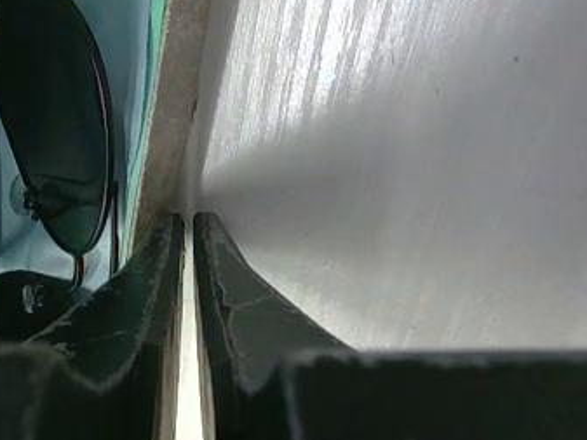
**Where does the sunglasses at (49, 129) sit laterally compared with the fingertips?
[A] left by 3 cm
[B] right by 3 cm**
A

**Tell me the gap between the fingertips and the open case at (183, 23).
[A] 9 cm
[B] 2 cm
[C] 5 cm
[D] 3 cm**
C

